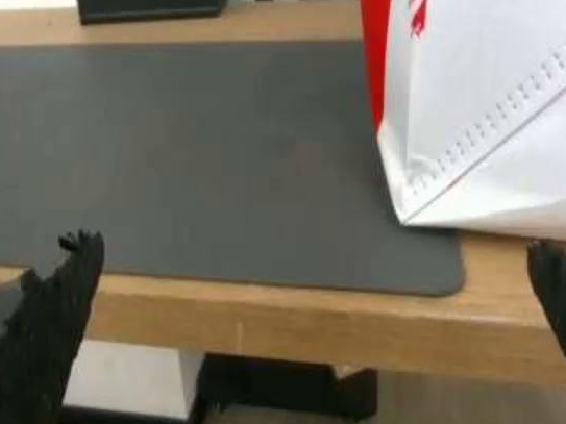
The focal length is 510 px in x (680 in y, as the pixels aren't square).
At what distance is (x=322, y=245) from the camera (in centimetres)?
24.2

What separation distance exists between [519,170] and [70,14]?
77.7cm

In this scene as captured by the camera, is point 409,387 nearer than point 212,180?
No

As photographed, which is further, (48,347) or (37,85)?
(37,85)

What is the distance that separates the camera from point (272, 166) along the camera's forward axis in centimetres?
31.5

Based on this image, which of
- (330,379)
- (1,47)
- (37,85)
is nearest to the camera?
(37,85)

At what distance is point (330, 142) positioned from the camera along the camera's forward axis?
0.341 metres

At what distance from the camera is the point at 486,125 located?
21.7cm

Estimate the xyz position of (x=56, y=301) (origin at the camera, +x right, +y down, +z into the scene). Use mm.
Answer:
(-45, 14, 100)

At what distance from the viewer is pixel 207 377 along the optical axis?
1.375m

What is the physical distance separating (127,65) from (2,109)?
0.437 feet

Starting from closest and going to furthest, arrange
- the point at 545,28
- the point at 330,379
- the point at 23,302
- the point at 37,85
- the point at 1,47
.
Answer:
the point at 23,302
the point at 545,28
the point at 37,85
the point at 1,47
the point at 330,379

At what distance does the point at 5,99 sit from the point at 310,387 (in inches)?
41.37

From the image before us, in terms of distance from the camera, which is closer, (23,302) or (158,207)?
(23,302)

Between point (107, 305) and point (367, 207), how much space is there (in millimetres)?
135

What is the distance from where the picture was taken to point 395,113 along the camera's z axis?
0.242m

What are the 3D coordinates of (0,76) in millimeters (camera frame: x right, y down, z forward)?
(-286, -102, 513)

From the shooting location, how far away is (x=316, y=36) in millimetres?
583

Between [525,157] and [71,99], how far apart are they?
36.7 centimetres

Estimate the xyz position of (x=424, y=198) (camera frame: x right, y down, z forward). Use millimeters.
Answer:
(65, -4, 236)

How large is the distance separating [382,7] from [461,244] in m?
0.090

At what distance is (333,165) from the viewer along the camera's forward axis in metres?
0.311

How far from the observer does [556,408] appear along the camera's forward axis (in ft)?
4.484
